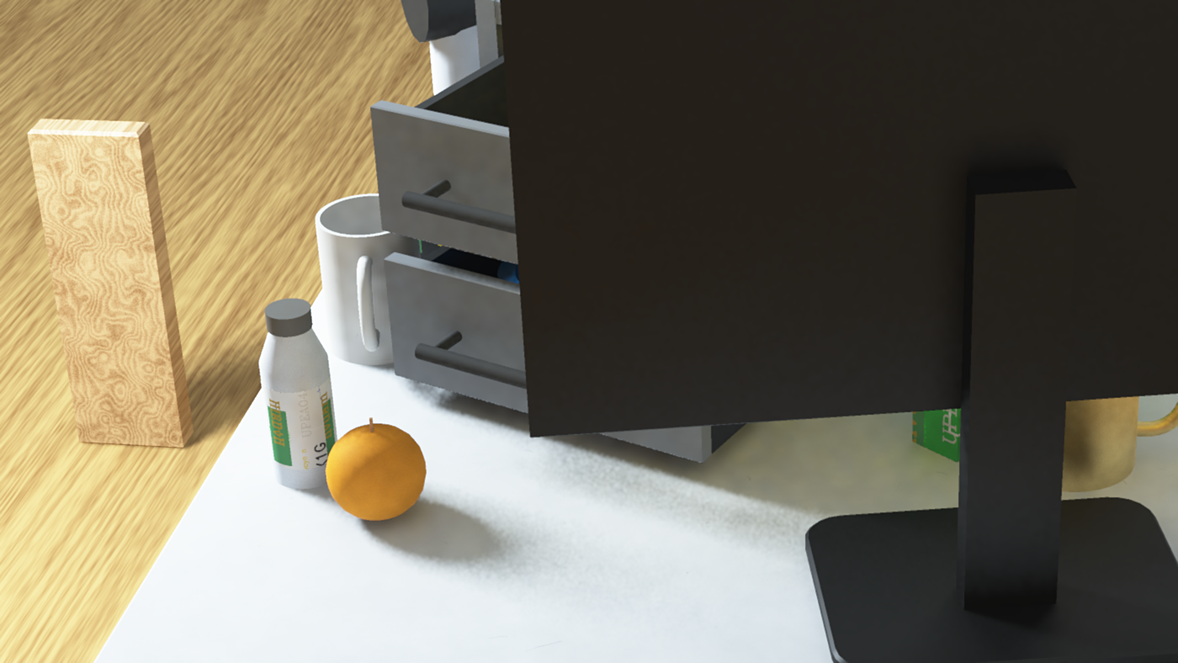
Prompt: What's the distance to the point at <501, 356> from the camera position, in metres?
Response: It's about 1.66 m away.

Prompt: I'd like the distance from the camera to the mug @ <358, 278>. Use metres.
Response: It's about 1.72 m away.

Prompt: What distance is there between the mug @ <358, 278> and the point at <1082, 373>, in metres?
Response: approx 0.54 m

Prompt: How far back from the lens is the bottle @ <297, 395>, in metres?
Response: The depth is 1.59 m.

Prompt: What's the distance to the point at <945, 565> from the camera position, in metres?
Response: It's roughly 1.49 m from the lens.

